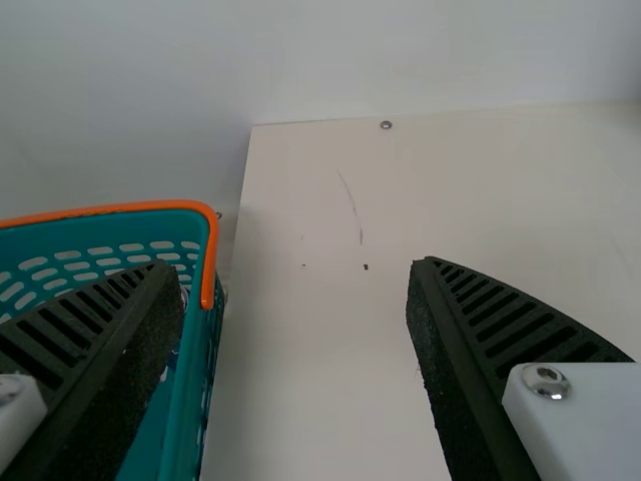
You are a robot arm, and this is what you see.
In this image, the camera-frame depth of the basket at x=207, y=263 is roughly 12 inches.
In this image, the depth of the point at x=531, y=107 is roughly 19 inches.
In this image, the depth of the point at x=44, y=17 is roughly 16 inches.
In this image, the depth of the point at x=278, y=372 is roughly 12 inches.
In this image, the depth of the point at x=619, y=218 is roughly 15 inches.
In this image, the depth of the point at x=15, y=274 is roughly 16 inches.
